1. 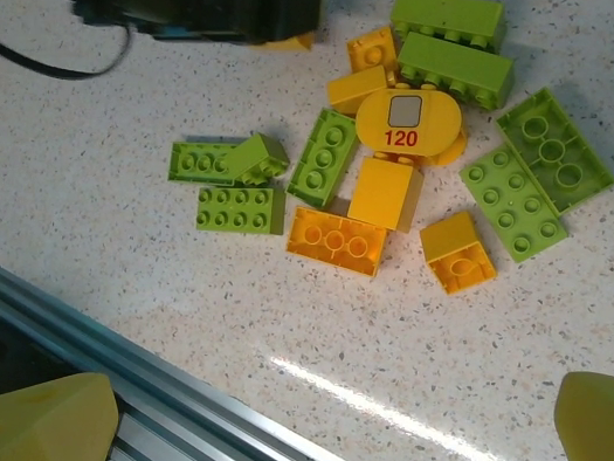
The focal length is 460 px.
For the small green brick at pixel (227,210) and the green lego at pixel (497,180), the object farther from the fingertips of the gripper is the small green brick.
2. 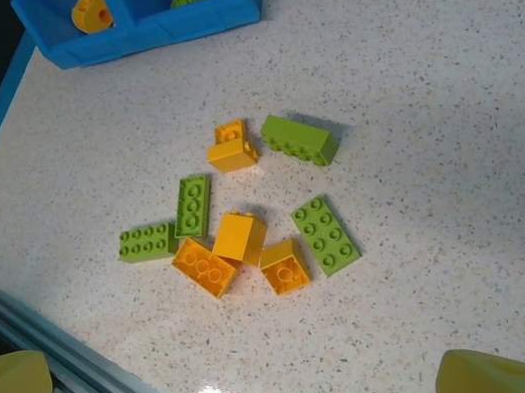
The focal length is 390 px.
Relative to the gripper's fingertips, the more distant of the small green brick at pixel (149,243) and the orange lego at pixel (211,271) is the small green brick.
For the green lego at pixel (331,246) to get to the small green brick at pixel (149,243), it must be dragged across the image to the left.
